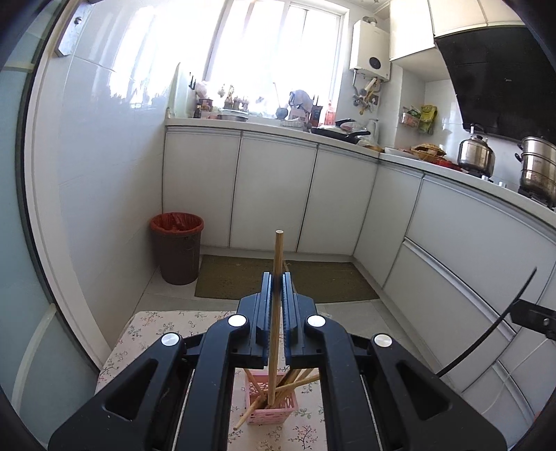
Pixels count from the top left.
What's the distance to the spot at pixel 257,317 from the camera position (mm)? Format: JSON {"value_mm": 86}
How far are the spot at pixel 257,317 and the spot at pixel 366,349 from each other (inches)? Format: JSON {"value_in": 1.9}
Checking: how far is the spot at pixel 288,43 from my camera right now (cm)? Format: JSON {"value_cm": 135.0}
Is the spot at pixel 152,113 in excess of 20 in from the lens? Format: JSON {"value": true}
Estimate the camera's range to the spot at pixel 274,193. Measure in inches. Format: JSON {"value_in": 45.2}
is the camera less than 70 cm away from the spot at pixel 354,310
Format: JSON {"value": false}
